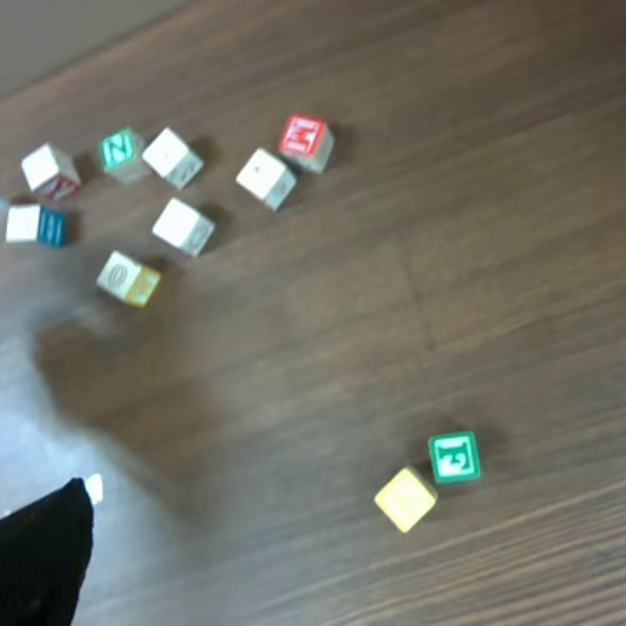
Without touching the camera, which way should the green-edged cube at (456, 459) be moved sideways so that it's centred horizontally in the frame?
Left
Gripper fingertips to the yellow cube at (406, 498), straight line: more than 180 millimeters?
Yes
